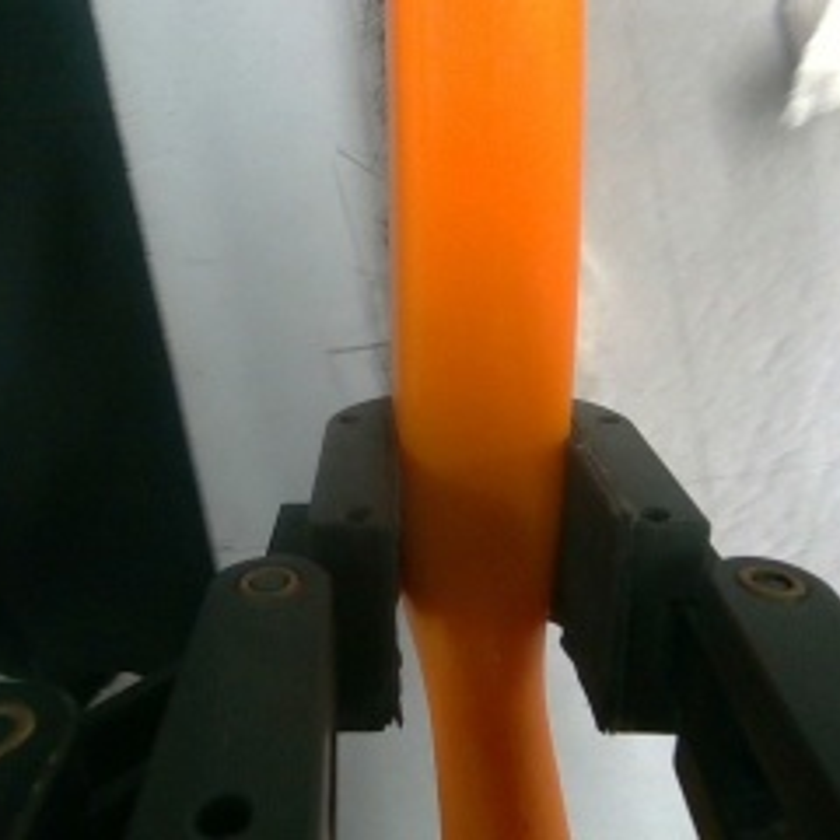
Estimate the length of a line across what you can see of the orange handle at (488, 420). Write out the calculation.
Physical span ~ 2.1 cm
Opposite edges: (400, 420), (568, 420)
Apparent span = 568 - 400 = 168 px
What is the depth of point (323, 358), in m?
0.16
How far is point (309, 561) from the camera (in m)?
0.08
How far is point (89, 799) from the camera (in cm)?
6.1
